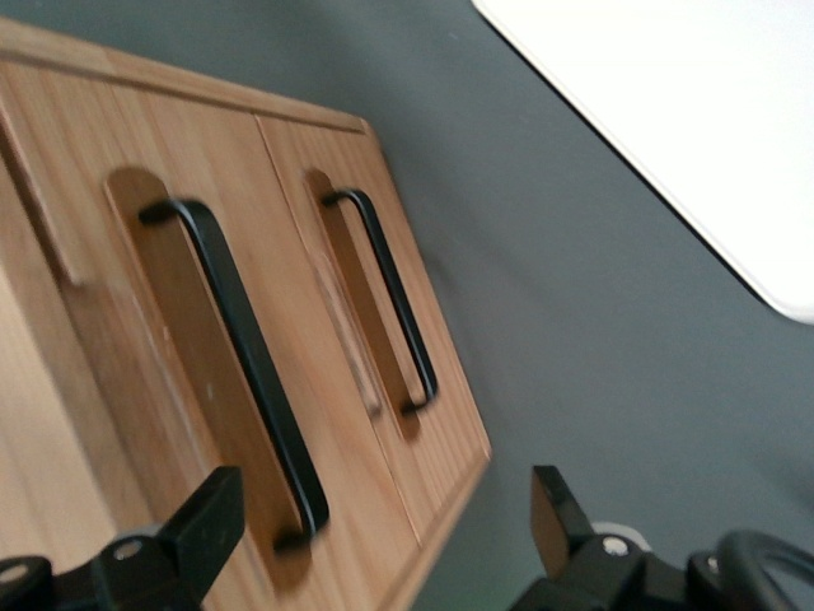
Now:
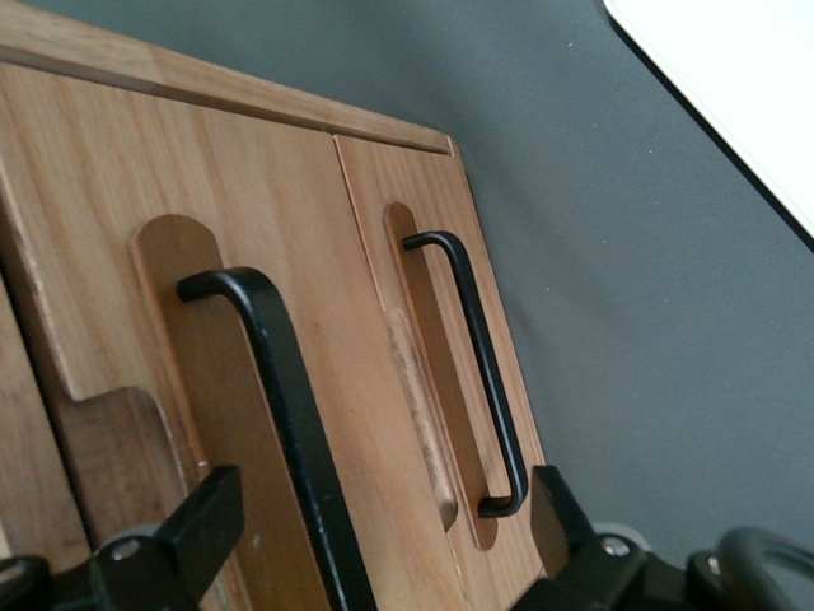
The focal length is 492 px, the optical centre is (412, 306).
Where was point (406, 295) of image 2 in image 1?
[326, 242]
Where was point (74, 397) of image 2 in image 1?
[73, 282]
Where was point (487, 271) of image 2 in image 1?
[406, 231]
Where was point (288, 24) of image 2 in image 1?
[218, 32]
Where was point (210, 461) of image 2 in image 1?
[173, 336]
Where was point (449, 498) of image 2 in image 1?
[375, 402]
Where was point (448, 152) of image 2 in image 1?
[362, 132]
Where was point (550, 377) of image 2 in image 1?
[467, 317]
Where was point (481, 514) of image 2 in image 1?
[404, 416]
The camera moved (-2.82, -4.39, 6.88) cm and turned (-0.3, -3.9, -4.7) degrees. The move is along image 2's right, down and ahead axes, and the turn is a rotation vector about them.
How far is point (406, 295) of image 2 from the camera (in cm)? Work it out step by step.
Same point in image 1: (326, 242)
Lens distortion: small
Corrected for the turn = (326, 242) rotated by (0.3, 3.9, 4.7) degrees = (366, 235)
Shift in y = 235 - 295 = -60 px
Pixels from centre = 235 - 306 = -71 px
Depth = (focal length · move down - pixels from centre · move ahead) / shift = (492 · (-4.39) - (-71) · 6.88) / (-60) = (-2159.88 - (-488.48)) / (-60) = -1671.4 / (-60) = 27.9 cm
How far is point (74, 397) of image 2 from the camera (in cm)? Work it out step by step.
Same point in image 1: (73, 282)
Lens distortion: small
Corrected for the turn = (73, 282) rotated by (0.3, 3.9, 4.7) degrees = (123, 255)
Shift in y = 255 - 397 = -142 px
Pixels from centre = 255 - 306 = -51 px
Depth = (focal length · move down - pixels from centre · move ahead) / shift = (492 · (-4.39) - (-51) · 6.88) / (-142) = (-2159.88 - (-350.88)) / (-142) = -1809 / (-142) = 12.7 cm
